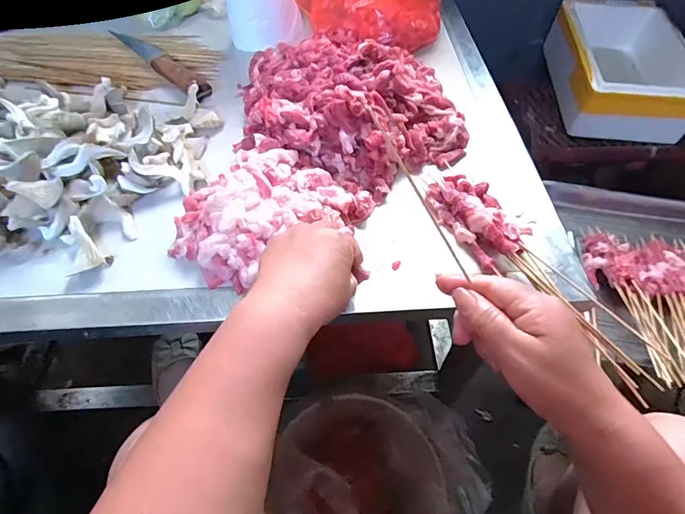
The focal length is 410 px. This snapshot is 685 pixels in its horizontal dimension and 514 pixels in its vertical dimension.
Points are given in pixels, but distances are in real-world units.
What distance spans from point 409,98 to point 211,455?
44.1cm

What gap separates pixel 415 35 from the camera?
0.636 meters

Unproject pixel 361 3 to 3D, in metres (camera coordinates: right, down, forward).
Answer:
(0.029, -0.375, 0.607)

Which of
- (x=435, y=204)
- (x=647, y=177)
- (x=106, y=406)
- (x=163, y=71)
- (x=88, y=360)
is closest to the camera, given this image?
(x=435, y=204)

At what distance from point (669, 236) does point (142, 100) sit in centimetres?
84.5

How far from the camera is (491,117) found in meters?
0.600

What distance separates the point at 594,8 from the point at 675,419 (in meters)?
1.009

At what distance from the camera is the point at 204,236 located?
41.3cm

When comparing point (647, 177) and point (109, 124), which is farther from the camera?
point (647, 177)

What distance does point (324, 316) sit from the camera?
0.306 metres

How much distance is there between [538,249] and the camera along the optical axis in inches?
20.64

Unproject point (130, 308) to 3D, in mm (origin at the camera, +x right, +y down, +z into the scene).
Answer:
(-205, 50, 398)

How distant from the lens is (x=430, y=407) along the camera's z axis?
1.939 feet

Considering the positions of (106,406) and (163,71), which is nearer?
(163,71)

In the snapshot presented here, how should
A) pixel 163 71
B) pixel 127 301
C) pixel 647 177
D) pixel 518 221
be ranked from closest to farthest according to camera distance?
pixel 127 301 → pixel 518 221 → pixel 163 71 → pixel 647 177

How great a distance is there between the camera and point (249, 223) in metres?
0.407

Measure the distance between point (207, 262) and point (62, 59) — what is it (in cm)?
48.0

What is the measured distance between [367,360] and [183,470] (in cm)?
64.1

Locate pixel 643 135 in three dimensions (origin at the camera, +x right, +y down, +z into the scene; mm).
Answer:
(616, -248, 841)

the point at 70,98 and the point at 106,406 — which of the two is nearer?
the point at 70,98

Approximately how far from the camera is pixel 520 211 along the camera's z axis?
0.538 m

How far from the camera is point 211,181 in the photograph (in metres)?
0.490

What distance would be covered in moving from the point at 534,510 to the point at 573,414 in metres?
0.543
